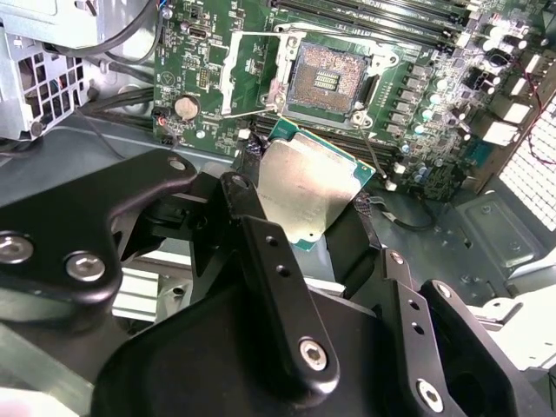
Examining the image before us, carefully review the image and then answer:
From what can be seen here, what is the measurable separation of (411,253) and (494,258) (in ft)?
0.194

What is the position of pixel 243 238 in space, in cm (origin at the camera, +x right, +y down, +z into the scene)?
(-0.8, 0.8, 8.7)

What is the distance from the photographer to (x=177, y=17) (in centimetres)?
26.5

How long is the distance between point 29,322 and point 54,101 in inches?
10.34

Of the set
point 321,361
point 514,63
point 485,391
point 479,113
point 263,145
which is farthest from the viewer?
point 479,113

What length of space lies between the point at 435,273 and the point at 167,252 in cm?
20.1

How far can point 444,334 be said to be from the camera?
0.345 ft

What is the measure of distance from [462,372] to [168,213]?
0.096m

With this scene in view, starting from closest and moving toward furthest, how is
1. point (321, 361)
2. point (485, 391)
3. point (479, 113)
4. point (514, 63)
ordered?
1. point (321, 361)
2. point (485, 391)
3. point (514, 63)
4. point (479, 113)

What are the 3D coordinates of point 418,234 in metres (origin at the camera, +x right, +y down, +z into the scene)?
(0.126, 0.024, 0.306)

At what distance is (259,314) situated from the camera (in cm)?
7.1

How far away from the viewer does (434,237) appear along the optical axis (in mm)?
305

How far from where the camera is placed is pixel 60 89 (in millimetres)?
267

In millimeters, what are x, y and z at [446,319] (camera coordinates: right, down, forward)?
(53, 35, 105)

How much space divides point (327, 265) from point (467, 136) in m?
0.179

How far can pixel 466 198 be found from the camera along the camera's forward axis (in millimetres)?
325

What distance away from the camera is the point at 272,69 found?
0.934 feet

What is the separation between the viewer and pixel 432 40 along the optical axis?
0.266m

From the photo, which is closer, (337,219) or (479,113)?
(337,219)

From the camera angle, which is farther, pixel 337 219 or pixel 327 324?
pixel 337 219

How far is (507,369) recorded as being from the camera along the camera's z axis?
0.089 metres

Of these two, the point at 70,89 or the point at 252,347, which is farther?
the point at 70,89
